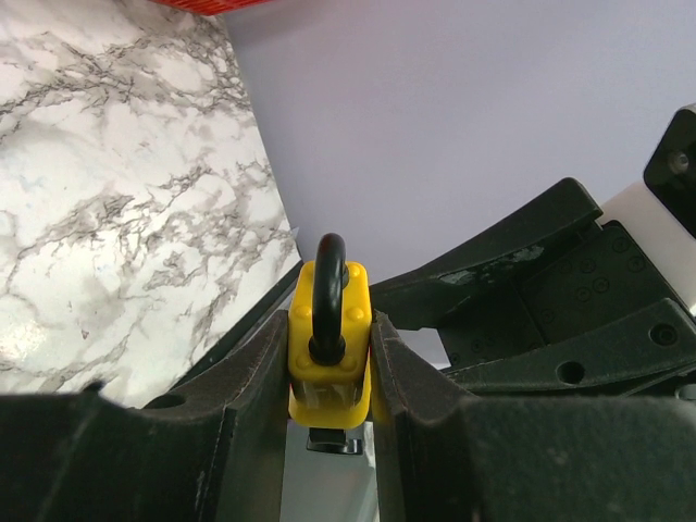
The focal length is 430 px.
how far the spot at pixel (126, 334) from the spot at pixel (655, 179)
(in inches) Just the number. 17.9
distance camera the spot at pixel (432, 182)
(in inches) Just the number. 27.3
Find the depth of the spot at pixel (269, 101). (in inches) Just the number. 28.3
Estimate, in the real 3D scene, the distance from the spot at pixel (432, 182) to the spot at pixel (63, 305). (in inches) Just the number. 20.9
